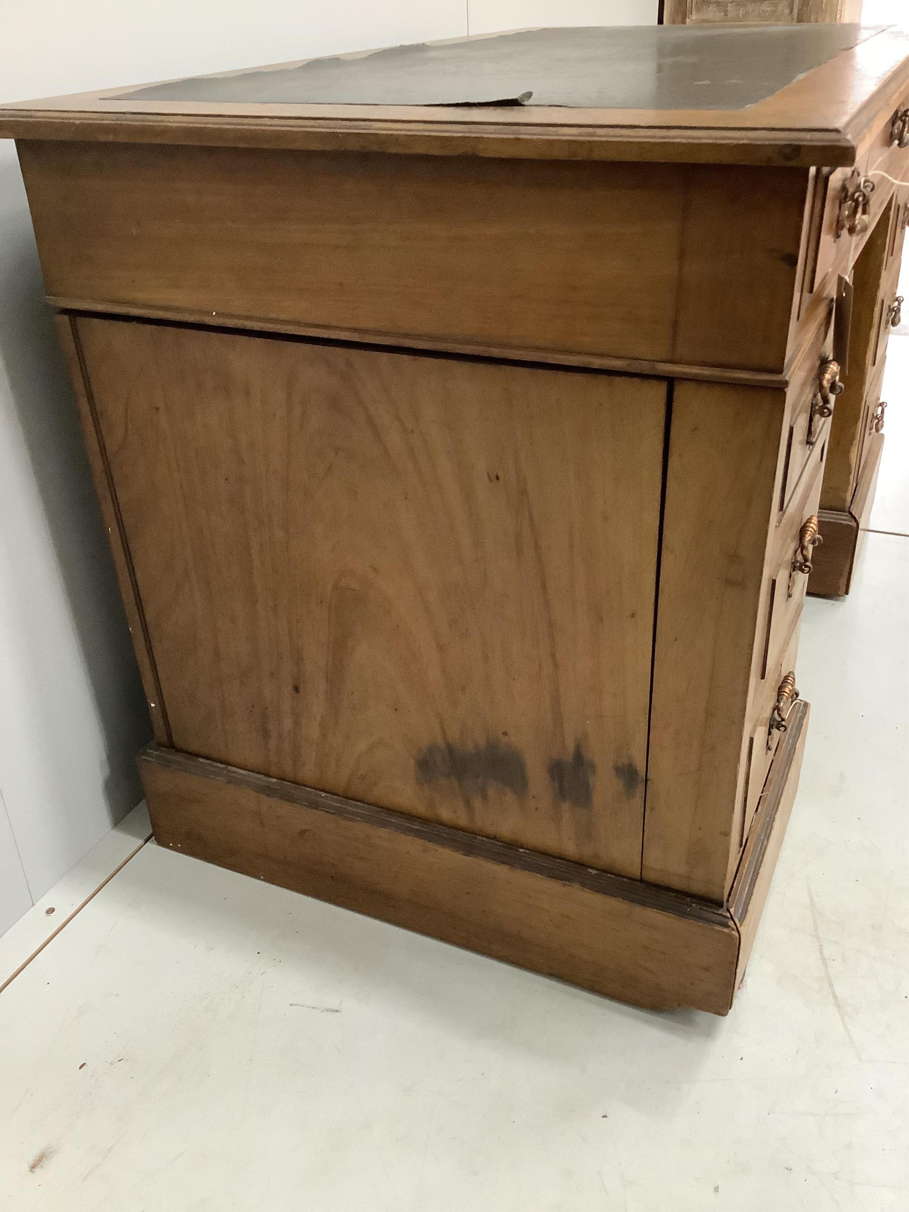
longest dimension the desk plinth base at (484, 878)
0.57 metres.
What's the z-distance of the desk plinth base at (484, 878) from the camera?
1.39 metres.
